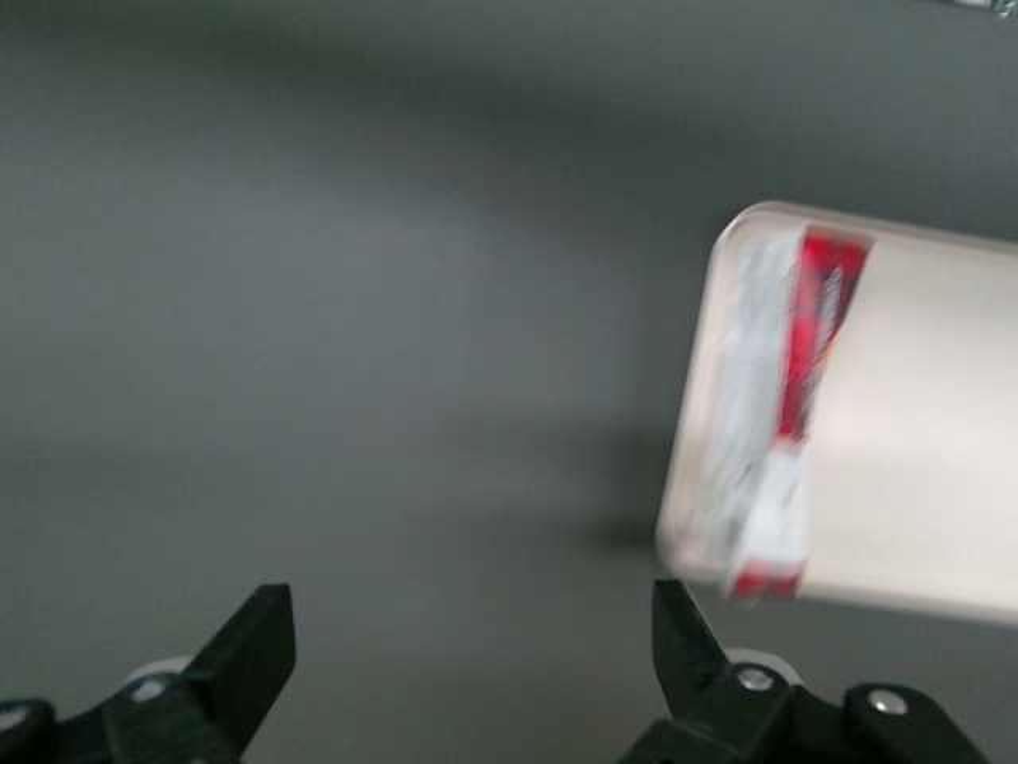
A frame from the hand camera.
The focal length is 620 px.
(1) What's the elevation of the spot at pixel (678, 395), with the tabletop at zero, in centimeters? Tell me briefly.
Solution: Relative to the tabletop, the height of the spot at pixel (678, 395) is 0.0 centimetres.
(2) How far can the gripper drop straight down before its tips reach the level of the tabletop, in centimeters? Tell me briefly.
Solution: To bring its tips level with the tabletop, the hand must descend 27.6 centimetres.
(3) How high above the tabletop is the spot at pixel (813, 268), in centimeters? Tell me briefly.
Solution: The spot at pixel (813, 268) is 8.7 centimetres above the tabletop.
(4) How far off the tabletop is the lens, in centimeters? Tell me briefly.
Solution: The camera is 43.3 centimetres above the tabletop.
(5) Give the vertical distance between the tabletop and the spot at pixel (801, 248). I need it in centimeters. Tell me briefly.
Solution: Measured up from the tabletop, the spot at pixel (801, 248) is at 8.4 centimetres.
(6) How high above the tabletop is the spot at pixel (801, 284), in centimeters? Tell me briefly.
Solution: The spot at pixel (801, 284) is 8.6 centimetres above the tabletop.
